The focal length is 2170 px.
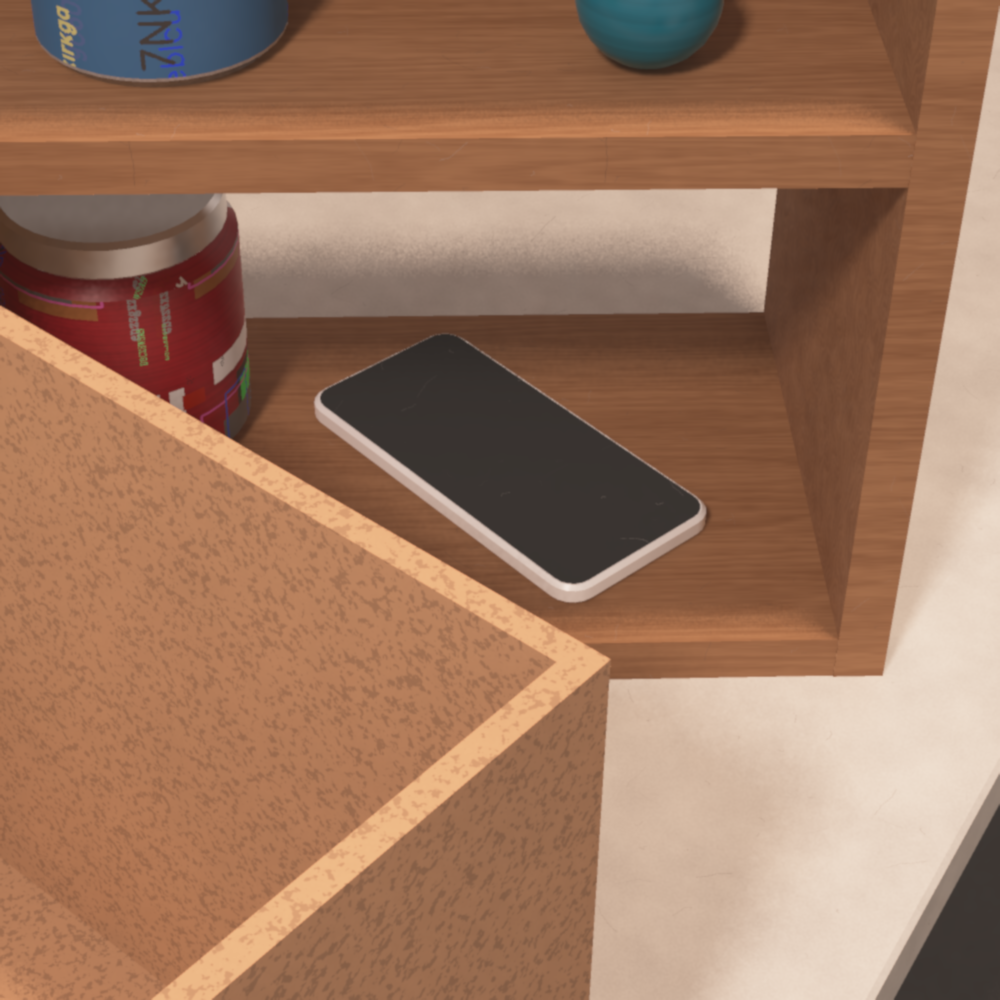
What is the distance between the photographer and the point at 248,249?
3.059 ft

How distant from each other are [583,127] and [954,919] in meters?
0.982

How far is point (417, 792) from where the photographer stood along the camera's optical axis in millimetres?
396

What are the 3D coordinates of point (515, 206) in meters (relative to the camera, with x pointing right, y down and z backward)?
(0.007, -0.130, -0.962)

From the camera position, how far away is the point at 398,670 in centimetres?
46.2

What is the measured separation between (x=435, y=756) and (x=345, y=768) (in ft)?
0.119

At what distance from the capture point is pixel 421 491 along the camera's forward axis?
77.4 centimetres

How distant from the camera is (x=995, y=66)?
1.066 metres

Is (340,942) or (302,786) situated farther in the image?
(302,786)

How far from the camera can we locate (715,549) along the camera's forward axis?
759 millimetres

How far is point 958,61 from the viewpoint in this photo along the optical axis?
0.587 meters

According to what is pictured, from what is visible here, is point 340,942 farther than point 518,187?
No

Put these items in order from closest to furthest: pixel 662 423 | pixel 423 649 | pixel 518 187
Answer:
1. pixel 423 649
2. pixel 518 187
3. pixel 662 423

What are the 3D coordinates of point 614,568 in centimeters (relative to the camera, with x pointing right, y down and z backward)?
(3.9, 2.3, -73.9)

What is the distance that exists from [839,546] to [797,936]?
13.7 centimetres

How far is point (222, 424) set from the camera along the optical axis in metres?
0.785

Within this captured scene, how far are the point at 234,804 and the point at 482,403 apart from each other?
294 mm

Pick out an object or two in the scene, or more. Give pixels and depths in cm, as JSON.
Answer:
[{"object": "phone", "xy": [511, 466], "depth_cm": 78.0}]
